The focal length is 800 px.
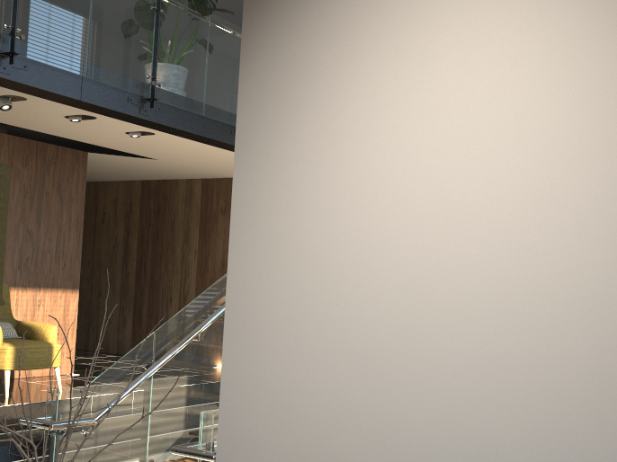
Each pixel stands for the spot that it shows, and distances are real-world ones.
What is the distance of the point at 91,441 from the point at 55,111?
372cm

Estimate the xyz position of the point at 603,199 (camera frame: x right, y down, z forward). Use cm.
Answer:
(48, -5, 128)

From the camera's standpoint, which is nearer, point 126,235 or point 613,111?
point 613,111

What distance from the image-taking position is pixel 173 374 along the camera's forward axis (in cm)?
545

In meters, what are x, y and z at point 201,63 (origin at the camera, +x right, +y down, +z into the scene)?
(-1.06, -1.67, 8.09)

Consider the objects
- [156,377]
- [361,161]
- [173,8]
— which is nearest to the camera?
[361,161]

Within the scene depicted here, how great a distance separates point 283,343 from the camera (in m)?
1.59

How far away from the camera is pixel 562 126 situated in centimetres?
133

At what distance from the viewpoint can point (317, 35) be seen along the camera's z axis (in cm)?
162

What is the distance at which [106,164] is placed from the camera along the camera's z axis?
10.9m

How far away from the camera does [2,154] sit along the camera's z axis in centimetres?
889

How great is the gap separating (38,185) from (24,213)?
371 mm

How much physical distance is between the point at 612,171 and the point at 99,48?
6.32 m

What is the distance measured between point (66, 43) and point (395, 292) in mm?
5876

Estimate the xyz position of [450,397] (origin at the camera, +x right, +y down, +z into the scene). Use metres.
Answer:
(0.25, 0.30, 1.39)

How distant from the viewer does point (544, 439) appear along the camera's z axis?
4.24ft

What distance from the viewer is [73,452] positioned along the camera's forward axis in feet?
15.6

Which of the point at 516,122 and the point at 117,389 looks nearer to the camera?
the point at 516,122

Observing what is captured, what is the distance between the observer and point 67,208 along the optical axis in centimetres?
962

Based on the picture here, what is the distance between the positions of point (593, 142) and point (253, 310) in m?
0.74

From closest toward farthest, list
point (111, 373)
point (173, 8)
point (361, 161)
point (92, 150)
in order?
point (361, 161) → point (111, 373) → point (173, 8) → point (92, 150)

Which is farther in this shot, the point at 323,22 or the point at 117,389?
the point at 117,389

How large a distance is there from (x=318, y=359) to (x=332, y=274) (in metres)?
0.17
